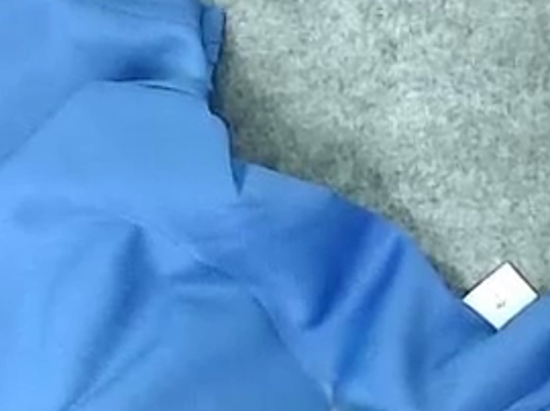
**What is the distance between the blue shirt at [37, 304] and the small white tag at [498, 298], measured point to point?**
0.120 metres

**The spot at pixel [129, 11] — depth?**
0.258 metres

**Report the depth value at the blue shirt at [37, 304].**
0.238 metres

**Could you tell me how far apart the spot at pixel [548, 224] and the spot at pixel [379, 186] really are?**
0.048 metres

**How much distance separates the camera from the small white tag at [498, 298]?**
0.246 metres

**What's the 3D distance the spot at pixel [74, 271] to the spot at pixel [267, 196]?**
0.053 metres

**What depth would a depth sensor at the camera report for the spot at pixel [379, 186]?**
0.257 metres

